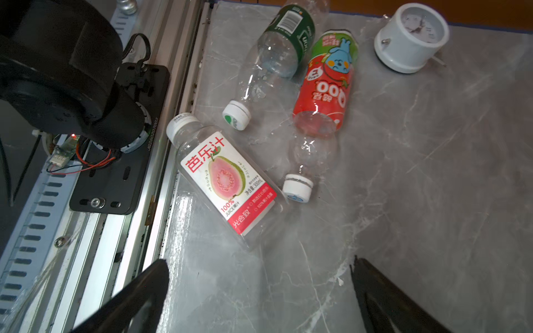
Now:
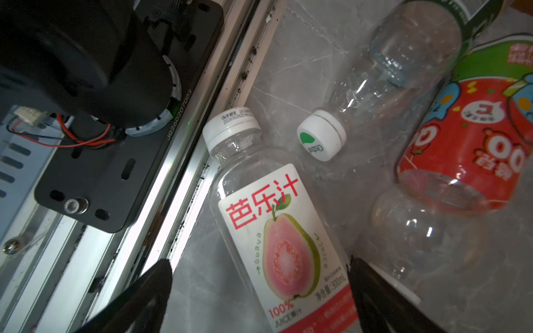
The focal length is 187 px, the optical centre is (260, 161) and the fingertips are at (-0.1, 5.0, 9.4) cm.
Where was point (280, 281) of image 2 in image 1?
[223, 191]
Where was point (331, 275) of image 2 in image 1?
[252, 180]
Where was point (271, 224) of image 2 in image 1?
[211, 163]
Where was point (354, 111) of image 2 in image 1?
[250, 95]
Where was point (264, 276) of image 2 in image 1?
[214, 191]
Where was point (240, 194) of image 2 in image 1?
[192, 154]
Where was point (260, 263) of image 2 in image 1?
[210, 185]
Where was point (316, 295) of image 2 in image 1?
[245, 192]
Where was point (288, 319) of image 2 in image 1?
[232, 209]
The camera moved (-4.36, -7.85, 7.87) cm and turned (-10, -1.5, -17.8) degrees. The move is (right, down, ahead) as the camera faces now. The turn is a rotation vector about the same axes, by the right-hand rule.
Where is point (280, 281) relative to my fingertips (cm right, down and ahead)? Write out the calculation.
Match in image 1: (223, 191)
Lens distortion: small
Without the rotation = (223, 191) rotated by (10, 1.5, 17.8) degrees = (226, 147)
Parallax in y = 147 - 281 = -134 px
Pixels from centre = 147 - 161 = -14 px
Depth = (focal length * move down - pixels from centre * move ahead) / parallax = (187 * (-7.85) - (-14) * 7.87) / (-134) = (-1467.95 - (-110.18)) / (-134) = -1357.77 / (-134) = 10.1 cm
Right of the camera: about 1.1 cm
Down from the camera: about 6.1 cm
Offset = (right, down, depth) - fingertips = (1.1, 6.1, 10.1) - (-0.1, 5.0, 9.4) = (1.2, 1.1, 0.7) cm
Is that point where the fingertips would close? maybe
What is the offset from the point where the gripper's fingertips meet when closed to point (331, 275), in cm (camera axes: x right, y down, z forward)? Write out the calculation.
Match in image 1: (252, 180)
Lens distortion: small
Without the rotation = (252, 180) rotated by (10, 1.5, 17.8) degrees = (256, 145)
Parallax in y = 145 - 275 = -130 px
Pixels from centre = 145 - 161 = -16 px
Depth = (focal length * move down - pixels from centre * move ahead) / parallax = (187 * (-7.85) - (-16) * 7.87) / (-130) = (-1467.95 - (-125.92)) / (-130) = -1342.03 / (-130) = 10.3 cm
Right of the camera: about 3.9 cm
Down from the camera: about 5.9 cm
Offset = (right, down, depth) - fingertips = (3.9, 5.9, 10.3) - (-0.1, 5.0, 9.4) = (4.0, 0.9, 0.9) cm
Is that point where the fingertips would close? maybe
